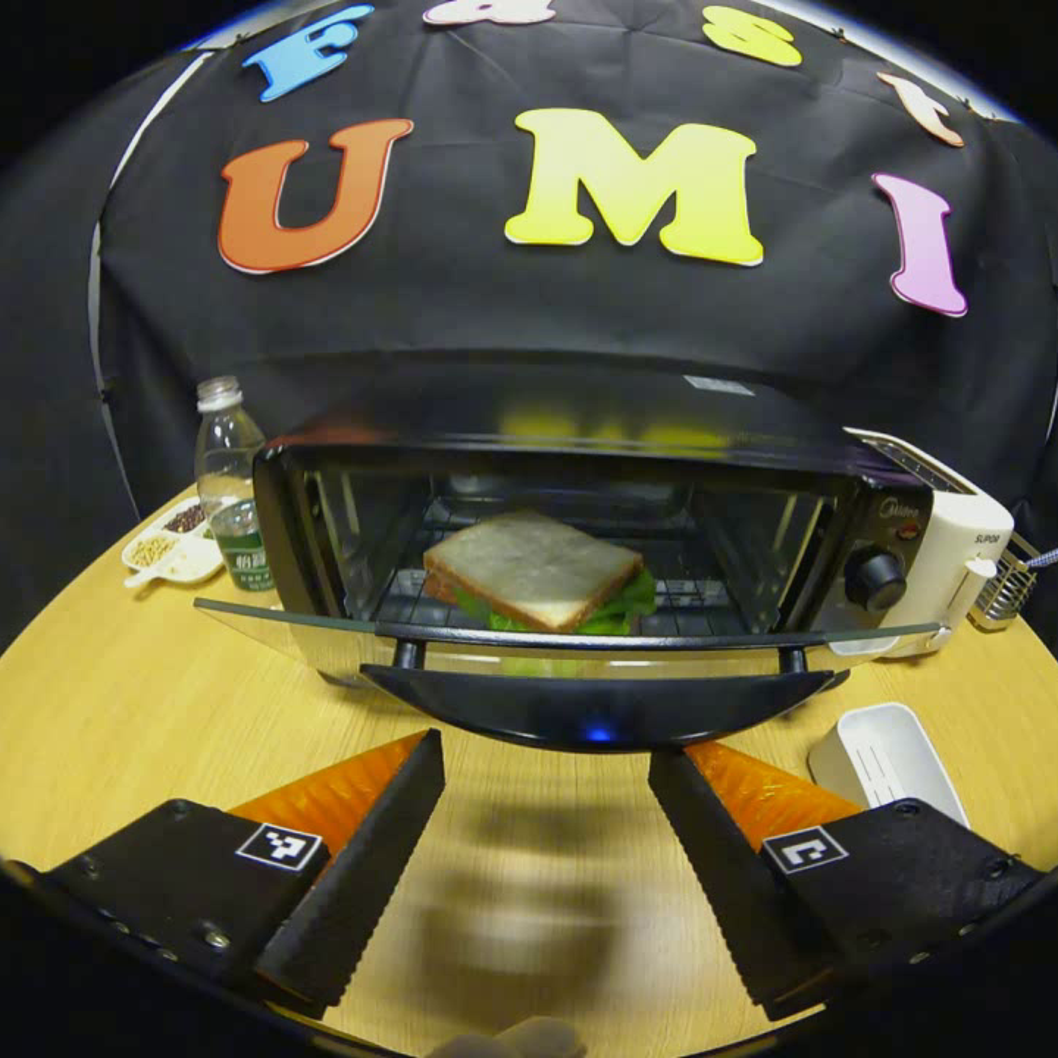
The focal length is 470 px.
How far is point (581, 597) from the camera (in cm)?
26.5
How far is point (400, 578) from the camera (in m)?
0.323
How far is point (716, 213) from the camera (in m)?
0.466
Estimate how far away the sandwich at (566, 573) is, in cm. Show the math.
True span ~ 14.9 cm
Opposite edges: (423, 564), (652, 579)
Apparent span = sqrt((652 - 423)**2 + (579 - 564)**2) = 229 px
Depth = focal length * true span / apparent span = 470 * 14.9 / 229 = 30.6 cm
